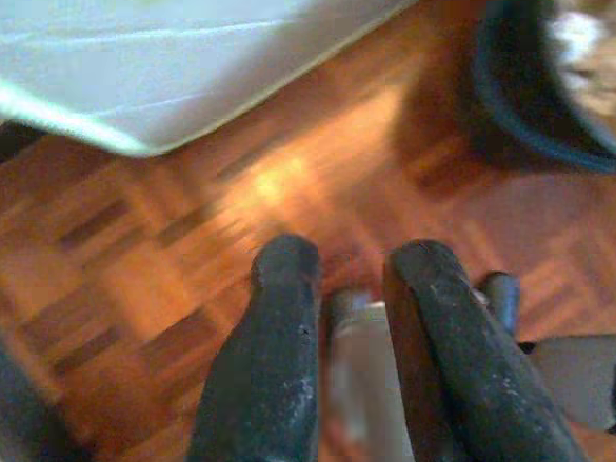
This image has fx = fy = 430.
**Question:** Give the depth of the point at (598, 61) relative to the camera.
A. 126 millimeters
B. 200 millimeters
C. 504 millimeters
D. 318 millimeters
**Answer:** C.

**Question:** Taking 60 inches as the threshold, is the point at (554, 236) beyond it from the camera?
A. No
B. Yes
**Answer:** A.

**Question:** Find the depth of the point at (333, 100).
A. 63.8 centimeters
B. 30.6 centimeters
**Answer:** A.

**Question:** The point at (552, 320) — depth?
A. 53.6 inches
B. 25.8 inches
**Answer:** B.

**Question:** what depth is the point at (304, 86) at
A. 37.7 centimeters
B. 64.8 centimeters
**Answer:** B.

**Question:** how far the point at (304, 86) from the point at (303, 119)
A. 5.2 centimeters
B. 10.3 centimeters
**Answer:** A.

